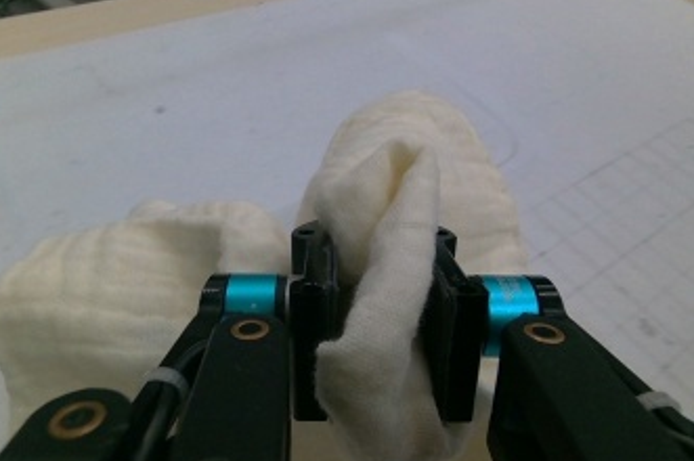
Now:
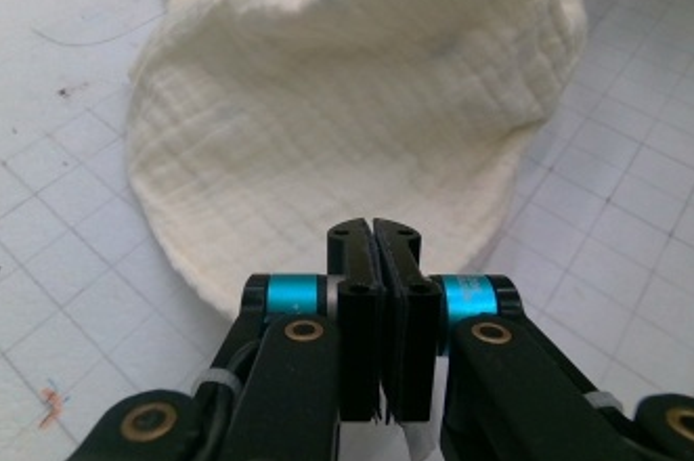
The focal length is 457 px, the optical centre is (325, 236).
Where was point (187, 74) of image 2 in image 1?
hidden
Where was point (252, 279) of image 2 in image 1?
on the gripper
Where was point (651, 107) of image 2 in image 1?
out of view
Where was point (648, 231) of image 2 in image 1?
out of view
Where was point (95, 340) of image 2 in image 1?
out of view
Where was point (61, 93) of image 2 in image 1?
hidden
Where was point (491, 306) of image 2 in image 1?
on the gripper
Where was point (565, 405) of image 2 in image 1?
on the gripper
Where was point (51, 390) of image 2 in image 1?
out of view
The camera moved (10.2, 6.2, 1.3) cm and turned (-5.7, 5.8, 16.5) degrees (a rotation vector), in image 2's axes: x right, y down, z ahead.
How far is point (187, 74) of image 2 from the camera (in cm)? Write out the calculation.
In image 1: hidden, so can't triangulate
Estimated depth ~ 18.2 cm
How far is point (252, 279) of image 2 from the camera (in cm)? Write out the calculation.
In image 1: it moves with the camera, so can't triangulate
Estimated depth ~ 8.8 cm
